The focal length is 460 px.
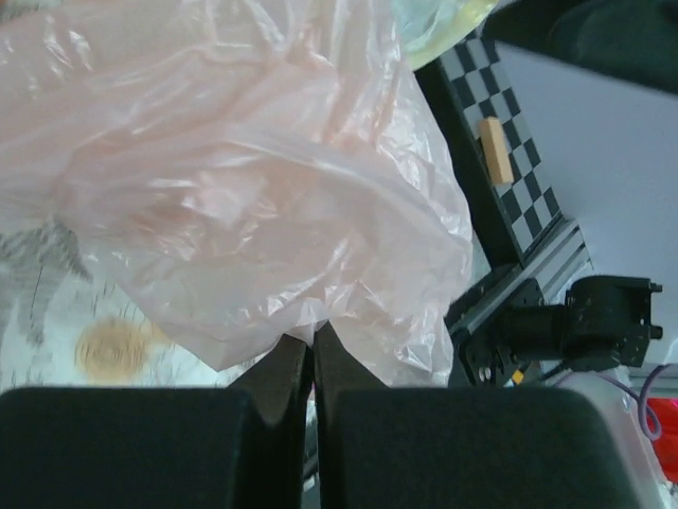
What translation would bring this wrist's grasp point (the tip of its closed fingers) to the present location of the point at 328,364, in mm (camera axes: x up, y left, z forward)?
(-3, -7, -52)

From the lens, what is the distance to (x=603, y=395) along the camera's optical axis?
0.70 metres

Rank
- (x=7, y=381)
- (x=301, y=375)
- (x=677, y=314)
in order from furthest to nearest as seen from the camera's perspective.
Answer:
1. (x=677, y=314)
2. (x=7, y=381)
3. (x=301, y=375)

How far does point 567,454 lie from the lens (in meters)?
0.03

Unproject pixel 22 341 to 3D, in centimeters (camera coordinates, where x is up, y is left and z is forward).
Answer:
(-4.7, 16.9, 23.4)

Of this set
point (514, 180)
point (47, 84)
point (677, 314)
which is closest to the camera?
point (47, 84)

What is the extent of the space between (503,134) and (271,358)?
0.54 meters

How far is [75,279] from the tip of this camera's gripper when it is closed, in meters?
0.18

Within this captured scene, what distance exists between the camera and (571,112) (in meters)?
0.71

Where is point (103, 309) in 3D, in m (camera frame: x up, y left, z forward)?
(-0.032, 0.140, 0.264)

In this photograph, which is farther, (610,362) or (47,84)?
(610,362)

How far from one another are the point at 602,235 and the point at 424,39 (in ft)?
1.56

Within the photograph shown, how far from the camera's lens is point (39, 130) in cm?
18.6

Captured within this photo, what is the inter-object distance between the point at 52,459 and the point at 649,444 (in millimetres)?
979

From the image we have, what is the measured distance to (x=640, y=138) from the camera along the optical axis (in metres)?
0.67

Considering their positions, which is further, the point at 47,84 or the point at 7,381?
the point at 7,381

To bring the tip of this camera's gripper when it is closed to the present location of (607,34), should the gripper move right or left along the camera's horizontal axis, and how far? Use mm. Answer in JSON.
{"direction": "right", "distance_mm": 102}

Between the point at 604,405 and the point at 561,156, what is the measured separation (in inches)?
15.36

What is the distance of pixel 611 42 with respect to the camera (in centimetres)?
16.2

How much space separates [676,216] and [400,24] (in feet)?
1.69

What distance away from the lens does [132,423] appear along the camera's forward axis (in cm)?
3.2

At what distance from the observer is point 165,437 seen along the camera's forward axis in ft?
0.10

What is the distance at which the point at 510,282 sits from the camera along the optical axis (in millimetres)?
564

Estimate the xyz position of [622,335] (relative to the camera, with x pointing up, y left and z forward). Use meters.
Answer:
(-0.074, -0.259, 0.424)

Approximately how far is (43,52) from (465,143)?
419mm

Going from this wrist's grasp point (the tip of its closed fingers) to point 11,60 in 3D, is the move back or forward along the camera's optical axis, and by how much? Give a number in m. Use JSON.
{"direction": "forward", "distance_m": 0.054}

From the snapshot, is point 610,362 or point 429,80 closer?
point 610,362
